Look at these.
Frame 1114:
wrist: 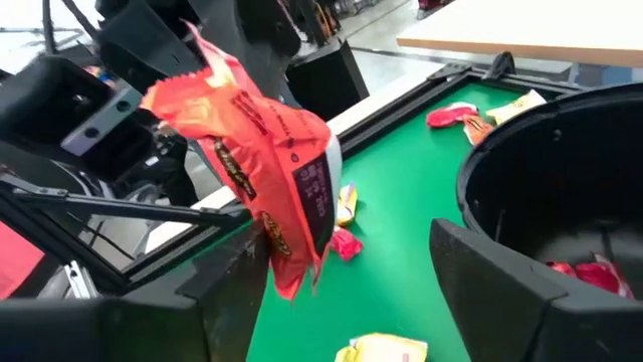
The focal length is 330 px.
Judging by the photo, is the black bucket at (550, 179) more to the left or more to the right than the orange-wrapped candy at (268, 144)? Right.
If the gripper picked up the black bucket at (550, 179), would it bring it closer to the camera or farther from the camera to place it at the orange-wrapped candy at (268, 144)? Closer.
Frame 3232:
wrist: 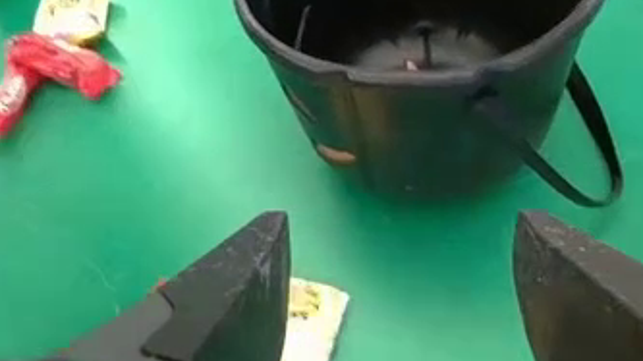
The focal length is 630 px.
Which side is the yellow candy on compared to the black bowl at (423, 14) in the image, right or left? Left.
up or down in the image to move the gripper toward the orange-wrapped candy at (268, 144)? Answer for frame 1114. Up.
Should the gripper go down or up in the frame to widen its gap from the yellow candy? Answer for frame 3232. Up.
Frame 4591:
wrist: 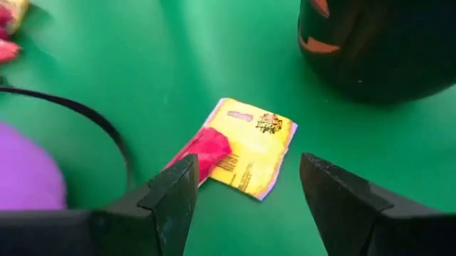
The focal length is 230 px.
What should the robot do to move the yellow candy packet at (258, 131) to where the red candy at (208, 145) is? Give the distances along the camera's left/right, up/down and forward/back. Left: 0.043 meters, then down: 0.010 meters, then back: 0.019 meters.
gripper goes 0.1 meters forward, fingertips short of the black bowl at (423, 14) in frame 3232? Yes.
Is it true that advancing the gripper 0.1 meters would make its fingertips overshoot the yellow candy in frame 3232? No.
